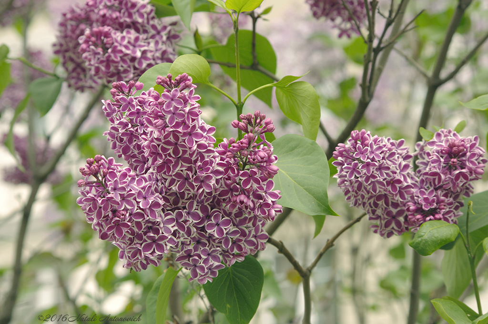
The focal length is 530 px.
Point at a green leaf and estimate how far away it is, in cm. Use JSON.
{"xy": [302, 175], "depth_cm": 39.5}
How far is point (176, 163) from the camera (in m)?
0.353
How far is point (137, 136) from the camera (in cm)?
38.0
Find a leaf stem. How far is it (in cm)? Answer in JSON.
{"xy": [472, 260], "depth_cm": 42.7}
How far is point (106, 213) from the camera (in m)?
0.354
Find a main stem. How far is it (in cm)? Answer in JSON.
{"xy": [238, 74], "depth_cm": 41.5}
